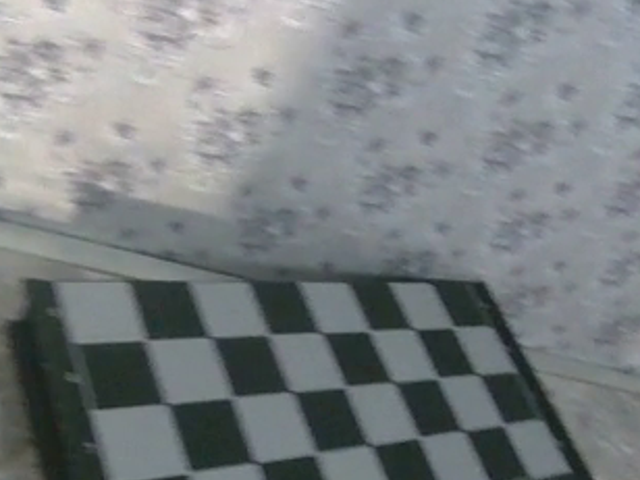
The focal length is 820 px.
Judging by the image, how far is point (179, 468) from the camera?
397mm

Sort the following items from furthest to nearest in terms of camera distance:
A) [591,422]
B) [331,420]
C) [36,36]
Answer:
[591,422]
[331,420]
[36,36]

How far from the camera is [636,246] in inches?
24.89

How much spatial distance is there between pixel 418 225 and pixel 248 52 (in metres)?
0.187

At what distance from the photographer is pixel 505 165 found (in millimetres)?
549

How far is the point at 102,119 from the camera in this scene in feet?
1.562

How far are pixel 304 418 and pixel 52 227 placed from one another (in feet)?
0.686

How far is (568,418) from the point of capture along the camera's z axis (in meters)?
0.652

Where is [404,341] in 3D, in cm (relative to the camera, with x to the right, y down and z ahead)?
(5.6, 6.9, 54.5)

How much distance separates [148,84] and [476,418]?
293 millimetres

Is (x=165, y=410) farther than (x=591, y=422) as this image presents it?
No

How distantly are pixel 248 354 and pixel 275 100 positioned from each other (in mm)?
148

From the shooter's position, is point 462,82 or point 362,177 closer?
point 462,82

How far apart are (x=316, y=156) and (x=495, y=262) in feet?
0.602

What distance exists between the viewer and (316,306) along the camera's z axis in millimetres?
526

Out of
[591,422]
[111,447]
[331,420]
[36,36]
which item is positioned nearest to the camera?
[111,447]

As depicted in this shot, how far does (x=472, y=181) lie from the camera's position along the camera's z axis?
55.6 centimetres

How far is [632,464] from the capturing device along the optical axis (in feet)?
2.150

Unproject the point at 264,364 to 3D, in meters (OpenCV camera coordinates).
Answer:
(-0.032, 0.073, 0.470)

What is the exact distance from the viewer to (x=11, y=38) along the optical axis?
0.432 meters

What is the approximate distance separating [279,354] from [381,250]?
14.5 centimetres

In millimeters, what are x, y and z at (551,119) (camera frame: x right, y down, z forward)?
(146, -75, 524)

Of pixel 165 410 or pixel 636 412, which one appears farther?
pixel 636 412
